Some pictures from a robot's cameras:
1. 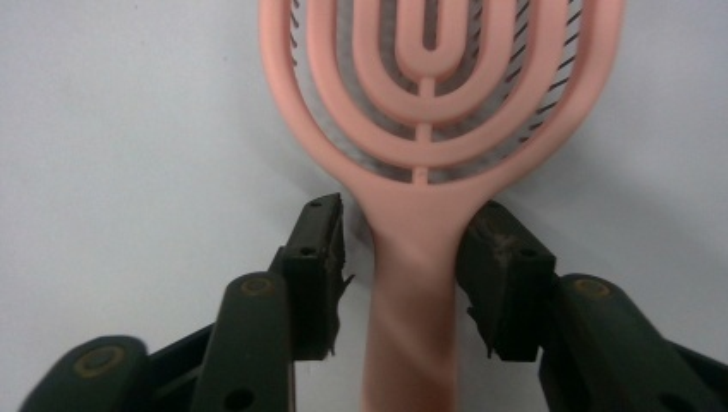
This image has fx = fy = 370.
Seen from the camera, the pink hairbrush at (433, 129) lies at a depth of 0.079 m.
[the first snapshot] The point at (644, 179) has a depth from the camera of 0.107 m.
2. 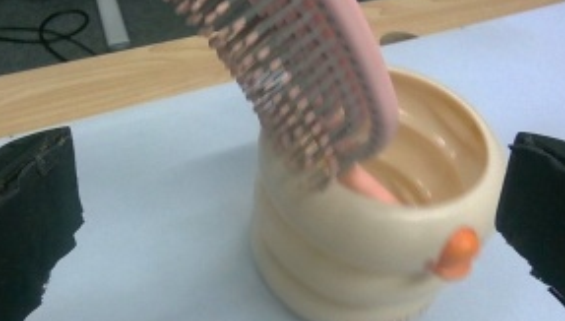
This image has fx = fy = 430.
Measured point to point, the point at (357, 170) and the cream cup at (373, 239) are 0.025 m apart.
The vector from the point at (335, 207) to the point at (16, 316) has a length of 0.107 m.
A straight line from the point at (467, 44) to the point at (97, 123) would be 0.327 m long.
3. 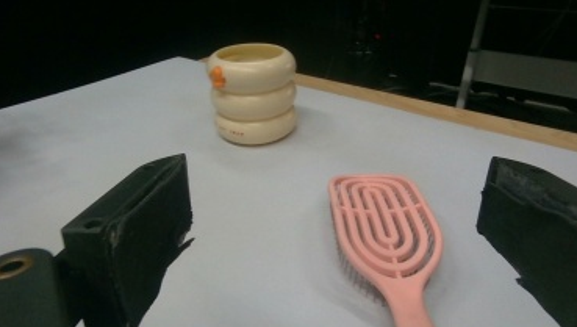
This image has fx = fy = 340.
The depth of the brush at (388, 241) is 0.229 m.
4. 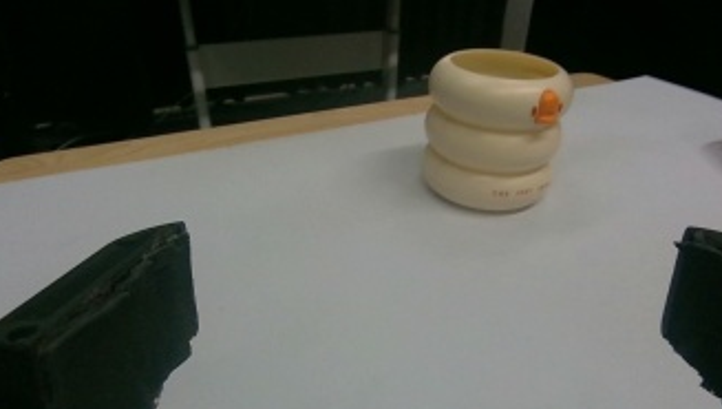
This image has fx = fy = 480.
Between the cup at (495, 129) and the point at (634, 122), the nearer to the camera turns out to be the cup at (495, 129).
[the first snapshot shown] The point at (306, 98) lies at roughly 0.111 m from the camera.
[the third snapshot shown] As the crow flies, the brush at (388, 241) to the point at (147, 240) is 0.186 m.
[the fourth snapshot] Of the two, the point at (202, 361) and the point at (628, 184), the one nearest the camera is the point at (202, 361).
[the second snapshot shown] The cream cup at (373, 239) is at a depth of 0.153 m.
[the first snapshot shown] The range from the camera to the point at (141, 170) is 0.116 m.
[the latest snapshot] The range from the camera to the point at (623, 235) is 0.334 m.
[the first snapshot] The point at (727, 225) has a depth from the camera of 0.106 m.
